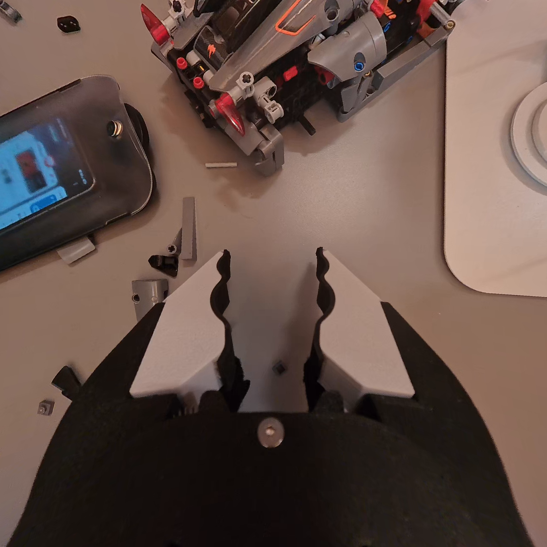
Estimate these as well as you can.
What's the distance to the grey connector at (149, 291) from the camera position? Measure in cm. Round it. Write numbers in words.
Fifteen centimetres.
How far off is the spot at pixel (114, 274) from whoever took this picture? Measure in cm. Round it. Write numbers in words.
Seventeen centimetres.
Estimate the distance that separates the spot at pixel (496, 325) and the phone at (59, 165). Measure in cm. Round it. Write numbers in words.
Thirty-two centimetres.
